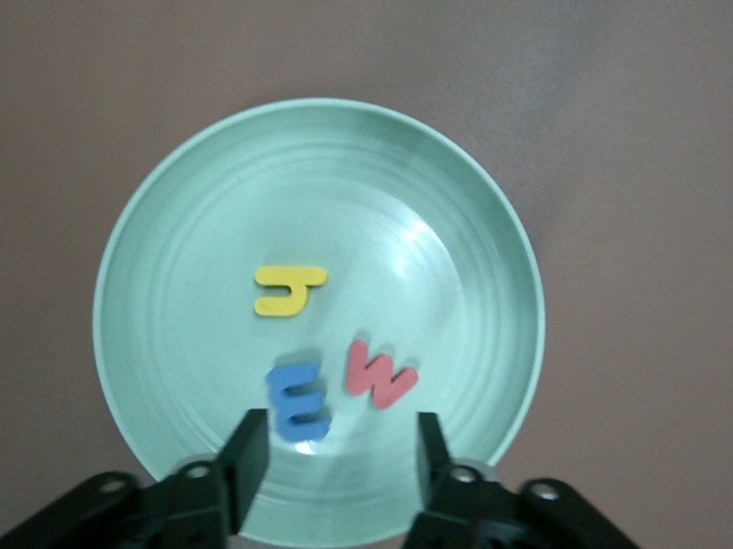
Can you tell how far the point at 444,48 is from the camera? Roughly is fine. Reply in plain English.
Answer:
From where the picture was taken, the point at 444,48 is about 9 in away.
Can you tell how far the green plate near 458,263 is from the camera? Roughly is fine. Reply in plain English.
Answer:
From where the picture was taken, the green plate near 458,263 is about 9 in away.
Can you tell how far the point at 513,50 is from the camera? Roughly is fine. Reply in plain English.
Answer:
From where the picture was taken, the point at 513,50 is about 9 in away.
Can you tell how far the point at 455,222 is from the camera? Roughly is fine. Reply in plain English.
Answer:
From where the picture was taken, the point at 455,222 is about 9 in away.
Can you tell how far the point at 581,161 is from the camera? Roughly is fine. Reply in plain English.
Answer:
From where the picture was taken, the point at 581,161 is about 9 in away.
